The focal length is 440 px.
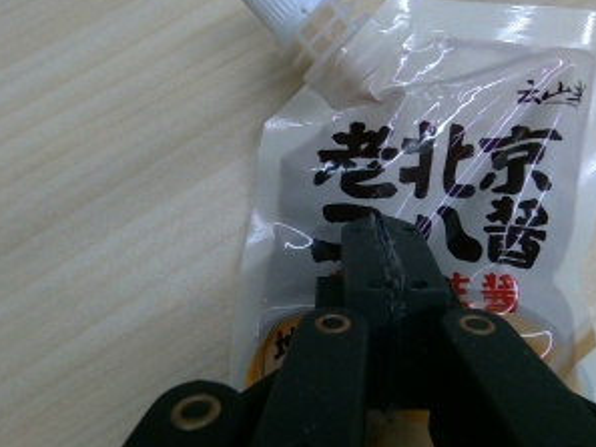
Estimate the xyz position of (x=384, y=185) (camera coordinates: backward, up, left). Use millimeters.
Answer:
(-97, 9, -20)

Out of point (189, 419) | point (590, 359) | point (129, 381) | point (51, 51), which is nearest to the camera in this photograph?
point (189, 419)

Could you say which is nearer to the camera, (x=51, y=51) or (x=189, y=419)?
(x=189, y=419)

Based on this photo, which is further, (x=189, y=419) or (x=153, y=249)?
(x=153, y=249)

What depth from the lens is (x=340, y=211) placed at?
97 mm

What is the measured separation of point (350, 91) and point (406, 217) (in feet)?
0.102

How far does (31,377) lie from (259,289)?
0.067 meters

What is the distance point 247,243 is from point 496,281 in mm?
58

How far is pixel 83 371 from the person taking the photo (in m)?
0.115

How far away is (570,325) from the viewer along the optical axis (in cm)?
8.9

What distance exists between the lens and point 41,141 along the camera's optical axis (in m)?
0.133

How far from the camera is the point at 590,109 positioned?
9.5cm

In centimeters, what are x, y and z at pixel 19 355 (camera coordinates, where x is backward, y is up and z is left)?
(-11.9, -3.4, 7.2)

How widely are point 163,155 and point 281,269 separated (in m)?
0.054

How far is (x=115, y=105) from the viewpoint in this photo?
0.133 m

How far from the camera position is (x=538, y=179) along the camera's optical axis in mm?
91

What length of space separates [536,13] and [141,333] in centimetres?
12.8

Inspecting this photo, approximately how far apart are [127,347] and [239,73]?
0.270ft

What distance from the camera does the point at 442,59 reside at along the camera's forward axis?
0.323 ft

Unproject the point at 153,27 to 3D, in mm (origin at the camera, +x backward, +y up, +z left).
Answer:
(-137, 60, 44)

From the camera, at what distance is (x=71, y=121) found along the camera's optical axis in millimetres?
133

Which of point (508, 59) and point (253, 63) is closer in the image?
point (508, 59)

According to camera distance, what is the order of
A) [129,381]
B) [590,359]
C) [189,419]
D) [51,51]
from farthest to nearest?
[51,51], [129,381], [590,359], [189,419]
